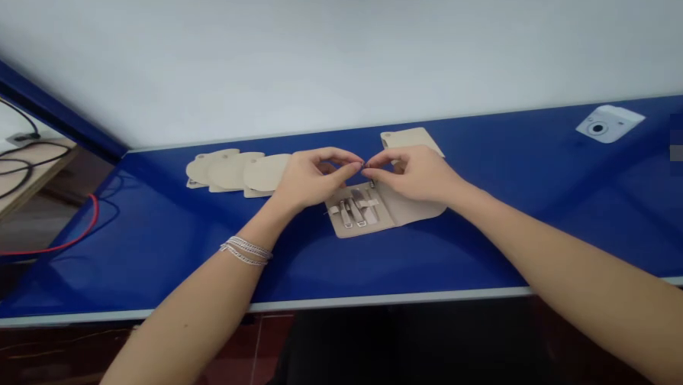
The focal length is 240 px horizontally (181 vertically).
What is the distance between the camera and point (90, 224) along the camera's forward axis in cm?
36.1

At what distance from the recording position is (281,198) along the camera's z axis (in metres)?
0.263

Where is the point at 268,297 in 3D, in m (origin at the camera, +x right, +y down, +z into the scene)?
(-0.080, 0.153, 0.250)

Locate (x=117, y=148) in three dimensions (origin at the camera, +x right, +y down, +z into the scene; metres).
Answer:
(-0.432, -0.110, 0.491)

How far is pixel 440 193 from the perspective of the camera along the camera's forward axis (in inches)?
10.11

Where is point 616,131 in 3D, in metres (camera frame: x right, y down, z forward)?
(0.384, -0.111, 0.344)

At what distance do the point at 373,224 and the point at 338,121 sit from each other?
43.2cm

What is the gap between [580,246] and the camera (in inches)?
7.83

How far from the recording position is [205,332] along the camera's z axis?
0.645 feet

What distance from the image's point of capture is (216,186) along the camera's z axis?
384mm

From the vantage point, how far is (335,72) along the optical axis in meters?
0.657

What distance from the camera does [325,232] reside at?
0.985ft

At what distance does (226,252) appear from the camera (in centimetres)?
23.4

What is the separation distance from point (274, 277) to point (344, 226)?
0.115 meters
